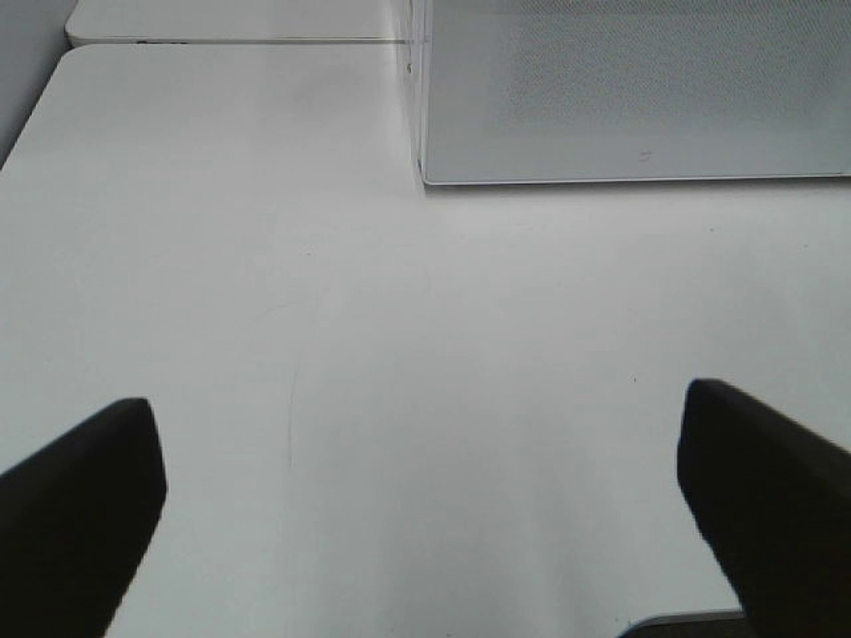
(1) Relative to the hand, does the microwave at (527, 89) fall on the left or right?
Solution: Horizontally, the microwave at (527, 89) is offset from the gripper to the right.
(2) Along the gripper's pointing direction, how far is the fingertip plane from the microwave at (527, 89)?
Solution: Ignoring sideways offset, the microwave at (527, 89) is ahead of the fingertips along the approach axis by 38.6 cm.
